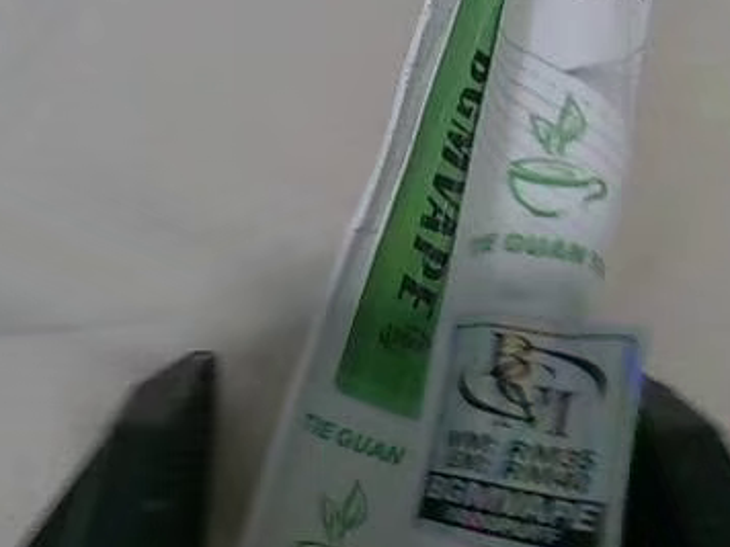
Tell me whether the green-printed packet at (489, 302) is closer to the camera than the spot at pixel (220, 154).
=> Yes.
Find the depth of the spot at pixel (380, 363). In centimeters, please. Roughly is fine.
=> 10 cm.
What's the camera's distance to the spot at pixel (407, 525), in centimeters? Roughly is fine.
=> 8 cm.
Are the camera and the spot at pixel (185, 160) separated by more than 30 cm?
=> No.
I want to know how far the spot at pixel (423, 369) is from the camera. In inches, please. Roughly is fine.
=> 4 in.
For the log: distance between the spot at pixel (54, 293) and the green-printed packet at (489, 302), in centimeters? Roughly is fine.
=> 6 cm.
